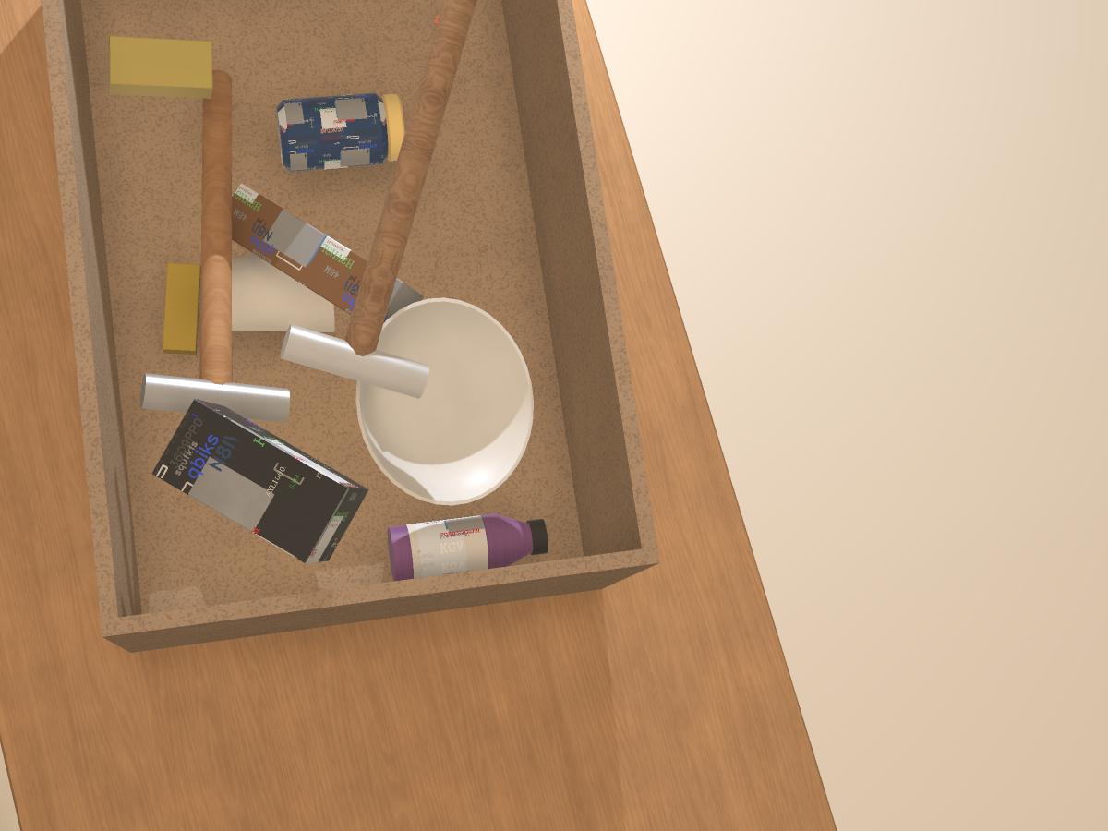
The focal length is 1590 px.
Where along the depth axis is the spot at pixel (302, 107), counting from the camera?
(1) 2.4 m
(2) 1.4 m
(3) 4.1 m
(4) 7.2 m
2
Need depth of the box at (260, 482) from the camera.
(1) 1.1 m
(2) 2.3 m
1
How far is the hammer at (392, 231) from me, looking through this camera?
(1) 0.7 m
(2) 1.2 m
2
